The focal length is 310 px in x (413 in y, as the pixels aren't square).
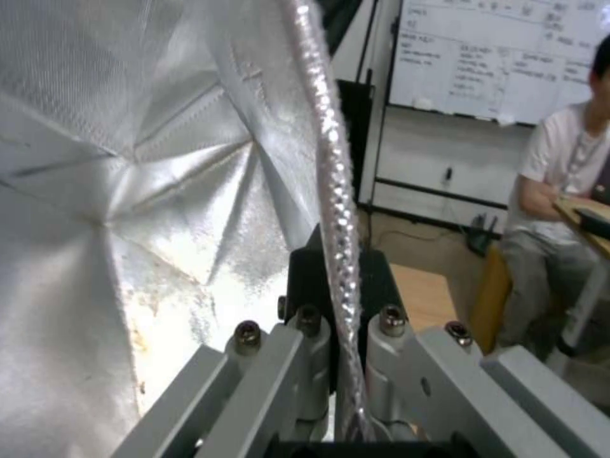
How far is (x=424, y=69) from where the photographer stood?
7.138ft

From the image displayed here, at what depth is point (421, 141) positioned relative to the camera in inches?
102.16

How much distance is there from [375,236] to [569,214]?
150.8cm

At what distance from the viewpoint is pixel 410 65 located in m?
2.183

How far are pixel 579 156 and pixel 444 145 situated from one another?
1226 millimetres

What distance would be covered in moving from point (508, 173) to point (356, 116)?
4.335ft

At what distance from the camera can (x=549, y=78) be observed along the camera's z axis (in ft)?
6.788

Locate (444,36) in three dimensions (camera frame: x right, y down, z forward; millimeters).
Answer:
(953, -999, 2092)

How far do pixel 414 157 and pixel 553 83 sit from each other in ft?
3.248

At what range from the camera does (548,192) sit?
1.429 meters

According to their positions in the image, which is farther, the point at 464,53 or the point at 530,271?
the point at 464,53

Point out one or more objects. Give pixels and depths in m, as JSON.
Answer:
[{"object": "whiteboard", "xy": [502, 58], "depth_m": 2.075}]

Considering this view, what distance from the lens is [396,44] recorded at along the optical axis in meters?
2.160

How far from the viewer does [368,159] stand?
2710 millimetres

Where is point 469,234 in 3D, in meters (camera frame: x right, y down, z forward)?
(1.445, 0.028, 2.702)

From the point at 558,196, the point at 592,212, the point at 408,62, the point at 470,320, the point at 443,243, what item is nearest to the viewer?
the point at 592,212

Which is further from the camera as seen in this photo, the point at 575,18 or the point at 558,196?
the point at 575,18

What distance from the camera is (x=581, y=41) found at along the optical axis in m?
1.979
